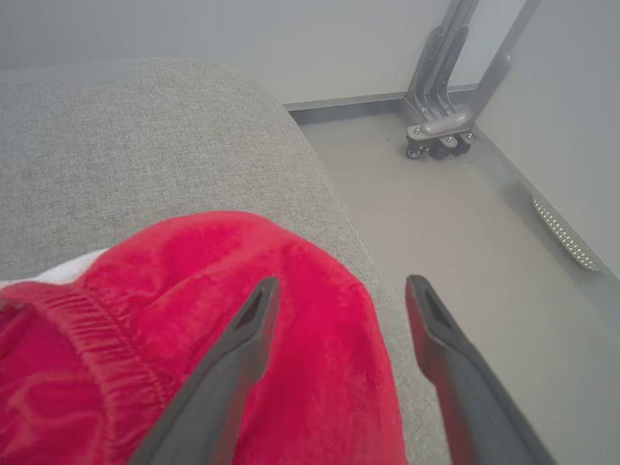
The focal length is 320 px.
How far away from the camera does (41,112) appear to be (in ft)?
0.73

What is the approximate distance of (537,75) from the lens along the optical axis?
0.53 metres

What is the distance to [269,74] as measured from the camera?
65.8cm

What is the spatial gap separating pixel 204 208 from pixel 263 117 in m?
0.11

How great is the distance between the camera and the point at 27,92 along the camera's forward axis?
23.1 cm

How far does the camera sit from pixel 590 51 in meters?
0.44

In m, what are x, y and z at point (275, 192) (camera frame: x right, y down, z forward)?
(-0.023, -0.028, 0.221)

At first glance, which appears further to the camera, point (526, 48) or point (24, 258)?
point (526, 48)

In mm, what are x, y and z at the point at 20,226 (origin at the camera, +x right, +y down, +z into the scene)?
(-148, -3, 172)

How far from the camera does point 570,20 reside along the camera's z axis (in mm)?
449

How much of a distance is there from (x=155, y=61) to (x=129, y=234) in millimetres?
183

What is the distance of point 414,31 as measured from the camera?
681 mm

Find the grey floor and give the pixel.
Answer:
(441,213)

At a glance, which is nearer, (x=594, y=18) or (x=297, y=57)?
(x=594, y=18)

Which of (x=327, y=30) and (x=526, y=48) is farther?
(x=327, y=30)

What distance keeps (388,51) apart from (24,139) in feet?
2.34

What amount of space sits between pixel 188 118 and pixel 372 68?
24.73 inches

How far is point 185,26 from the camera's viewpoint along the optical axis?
1.717 ft
